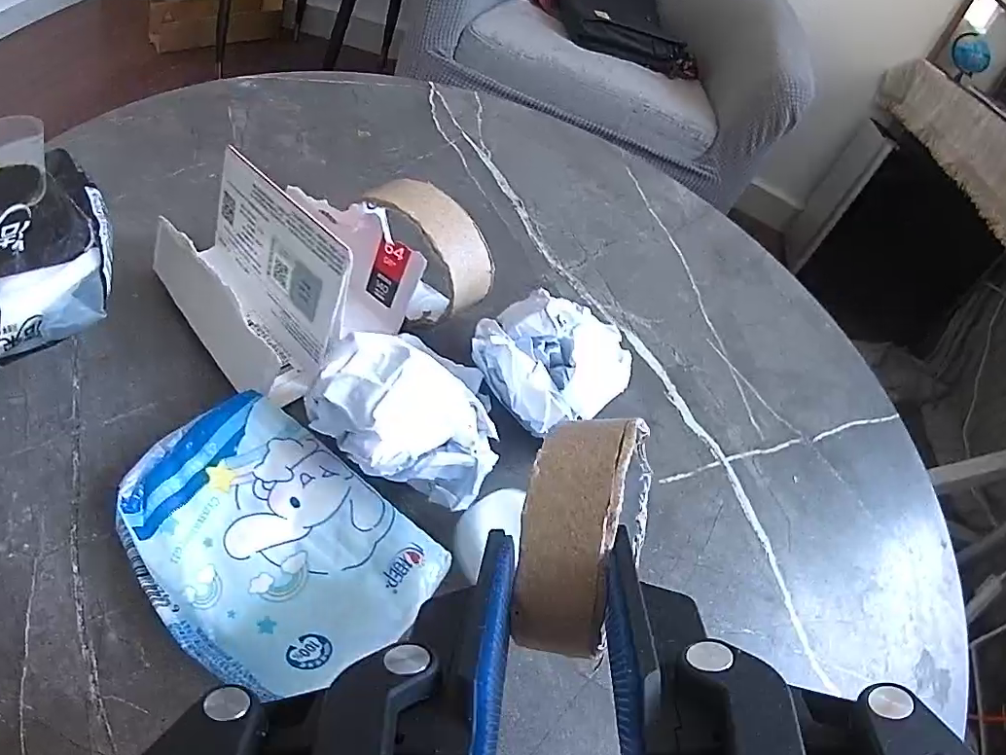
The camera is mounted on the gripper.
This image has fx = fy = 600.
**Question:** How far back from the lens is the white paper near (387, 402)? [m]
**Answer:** 0.131m

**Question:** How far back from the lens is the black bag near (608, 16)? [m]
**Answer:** 1.027m

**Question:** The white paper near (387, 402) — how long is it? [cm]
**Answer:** 4.8cm

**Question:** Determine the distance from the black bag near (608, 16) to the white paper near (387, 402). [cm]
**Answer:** 117.7cm

